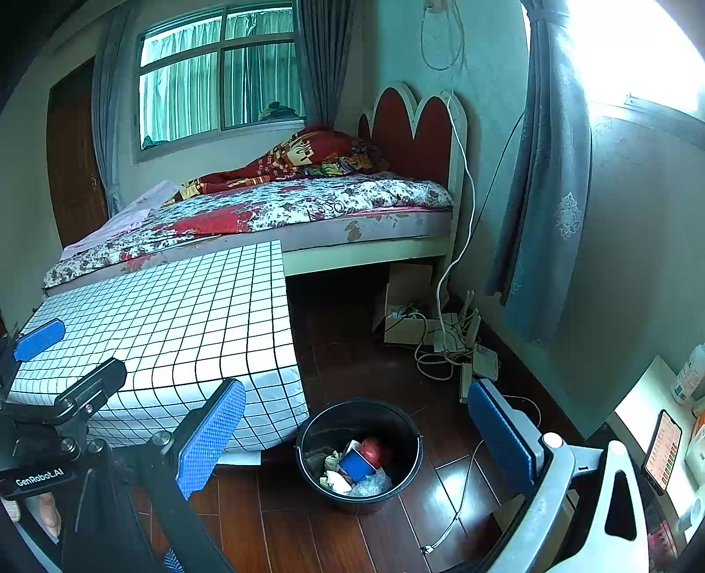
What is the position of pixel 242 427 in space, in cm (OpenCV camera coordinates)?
(-22.0, 24.3, 45.8)

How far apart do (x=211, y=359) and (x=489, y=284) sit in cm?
73.8

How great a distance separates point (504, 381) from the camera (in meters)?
0.84

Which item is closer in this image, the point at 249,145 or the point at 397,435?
the point at 397,435

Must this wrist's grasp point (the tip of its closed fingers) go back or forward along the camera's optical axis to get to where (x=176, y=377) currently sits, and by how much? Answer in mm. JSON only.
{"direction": "forward", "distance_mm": 229}

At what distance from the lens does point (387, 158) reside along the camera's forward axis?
152.6cm

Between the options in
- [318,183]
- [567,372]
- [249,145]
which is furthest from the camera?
[249,145]

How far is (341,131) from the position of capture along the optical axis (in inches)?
76.89

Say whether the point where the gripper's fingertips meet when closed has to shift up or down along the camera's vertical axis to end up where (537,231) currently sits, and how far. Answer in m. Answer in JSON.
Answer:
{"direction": "up", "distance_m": 0.209}

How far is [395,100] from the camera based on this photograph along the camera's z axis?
124.1 cm

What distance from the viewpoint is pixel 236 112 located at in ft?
5.75

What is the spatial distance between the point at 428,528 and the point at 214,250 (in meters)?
1.05

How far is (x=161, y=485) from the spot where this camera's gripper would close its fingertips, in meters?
0.10

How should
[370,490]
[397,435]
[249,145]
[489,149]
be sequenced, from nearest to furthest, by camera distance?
1. [370,490]
2. [397,435]
3. [489,149]
4. [249,145]

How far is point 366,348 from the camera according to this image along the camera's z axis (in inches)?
40.70

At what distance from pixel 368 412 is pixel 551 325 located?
490 mm

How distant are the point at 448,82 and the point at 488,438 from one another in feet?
4.38

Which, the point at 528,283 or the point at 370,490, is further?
the point at 528,283

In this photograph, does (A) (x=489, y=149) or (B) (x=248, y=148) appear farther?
(B) (x=248, y=148)

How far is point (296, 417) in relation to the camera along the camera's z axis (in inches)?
19.48

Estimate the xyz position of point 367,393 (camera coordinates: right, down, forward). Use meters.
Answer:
(0.040, 0.295, 0.860)

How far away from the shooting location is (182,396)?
36.2cm

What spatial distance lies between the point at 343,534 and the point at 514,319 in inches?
27.67

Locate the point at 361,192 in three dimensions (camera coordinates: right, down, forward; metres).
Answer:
(0.025, -0.408, 0.941)

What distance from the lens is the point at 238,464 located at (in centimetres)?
54.1

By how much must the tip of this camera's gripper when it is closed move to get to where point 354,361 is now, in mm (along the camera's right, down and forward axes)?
(-4, 176, 852)

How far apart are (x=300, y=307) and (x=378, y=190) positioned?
2.115ft
